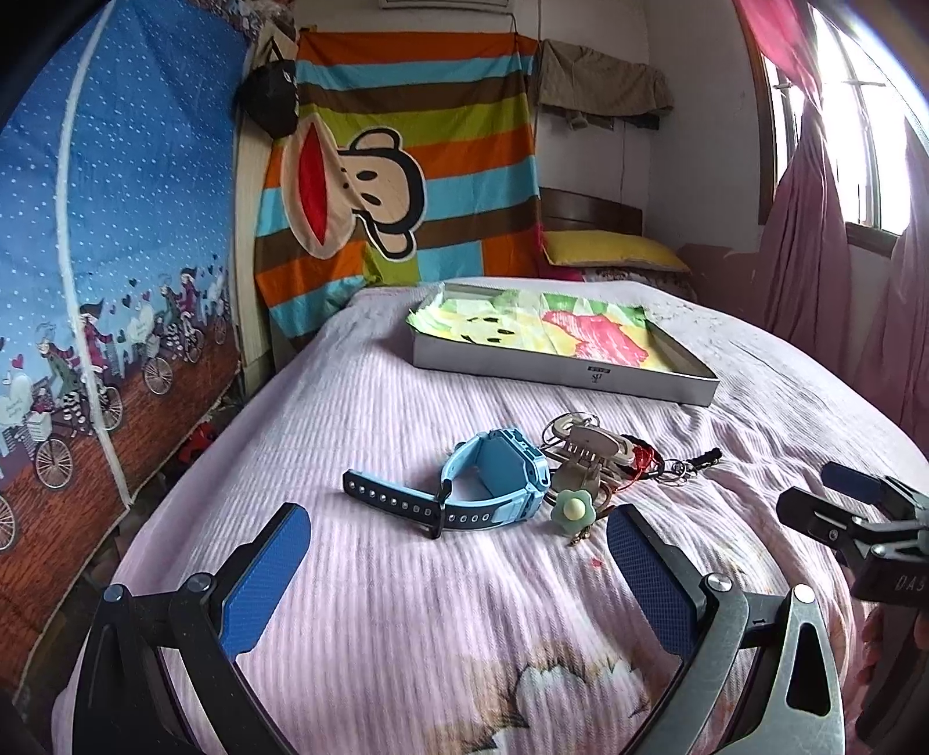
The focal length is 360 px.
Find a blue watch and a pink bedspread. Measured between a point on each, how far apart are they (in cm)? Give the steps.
Blue watch: pixel (511, 465), depth: about 19.6 cm
Pink bedspread: pixel (504, 640), depth: about 12.4 cm
Gap across the image: about 6.5 cm
Depth gap = 19.6 - 12.4 = 7.2 cm
Straight-line distance = sqrt(gap across the image^2 + depth gap^2) = sqrt(6.5^2 + 7.2^2) = 9.7 cm
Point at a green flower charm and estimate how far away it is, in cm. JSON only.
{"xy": [572, 512], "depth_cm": 17.5}
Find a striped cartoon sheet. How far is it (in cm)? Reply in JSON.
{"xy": [404, 176], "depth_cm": 139.4}
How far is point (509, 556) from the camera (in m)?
0.16
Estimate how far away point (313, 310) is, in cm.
129.3
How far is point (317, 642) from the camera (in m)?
0.11
